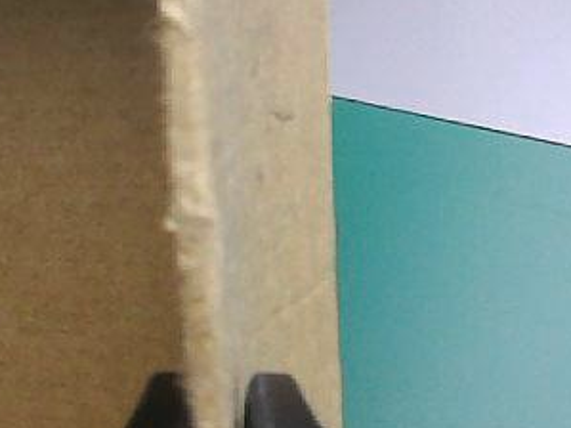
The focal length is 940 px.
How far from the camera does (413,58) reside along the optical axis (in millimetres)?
1695

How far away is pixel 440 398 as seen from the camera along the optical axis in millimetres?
544

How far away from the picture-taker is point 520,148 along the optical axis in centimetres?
64.0

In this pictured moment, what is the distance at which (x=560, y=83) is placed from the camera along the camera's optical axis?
1556mm

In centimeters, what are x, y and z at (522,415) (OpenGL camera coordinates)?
(12.8, -11.0, -53.1)

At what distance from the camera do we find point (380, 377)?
557 mm

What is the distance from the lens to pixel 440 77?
5.413ft

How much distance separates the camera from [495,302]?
57.5 cm

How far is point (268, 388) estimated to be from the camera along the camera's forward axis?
0.113m

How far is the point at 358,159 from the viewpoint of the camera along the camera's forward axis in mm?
657

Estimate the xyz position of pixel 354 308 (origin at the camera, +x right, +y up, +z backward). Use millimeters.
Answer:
(42, -58, -588)

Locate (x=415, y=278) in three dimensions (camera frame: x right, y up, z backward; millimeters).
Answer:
(80, -39, -593)

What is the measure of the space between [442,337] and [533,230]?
0.307ft
